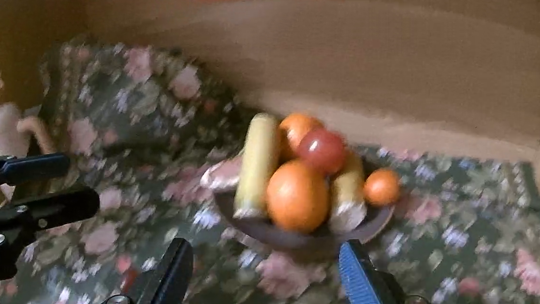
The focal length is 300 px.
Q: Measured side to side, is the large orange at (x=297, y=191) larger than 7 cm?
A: no
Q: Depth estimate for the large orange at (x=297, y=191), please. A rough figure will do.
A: About 24 cm.
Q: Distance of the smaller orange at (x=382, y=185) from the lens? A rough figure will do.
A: It's roughly 26 cm from the lens.
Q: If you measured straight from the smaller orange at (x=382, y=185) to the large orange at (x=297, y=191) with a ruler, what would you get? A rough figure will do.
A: It's about 9 cm.
